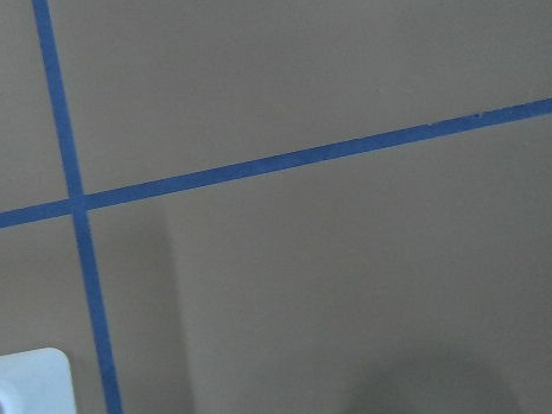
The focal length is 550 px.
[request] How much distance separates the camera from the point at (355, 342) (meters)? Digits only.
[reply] 0.361
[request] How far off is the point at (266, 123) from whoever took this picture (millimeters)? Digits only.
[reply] 357
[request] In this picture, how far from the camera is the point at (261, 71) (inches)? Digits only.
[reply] 14.0
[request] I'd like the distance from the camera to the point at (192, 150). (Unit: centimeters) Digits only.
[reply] 35.5
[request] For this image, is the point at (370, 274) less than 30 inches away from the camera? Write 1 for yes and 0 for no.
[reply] 1
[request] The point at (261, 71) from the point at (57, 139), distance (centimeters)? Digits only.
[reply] 13.9
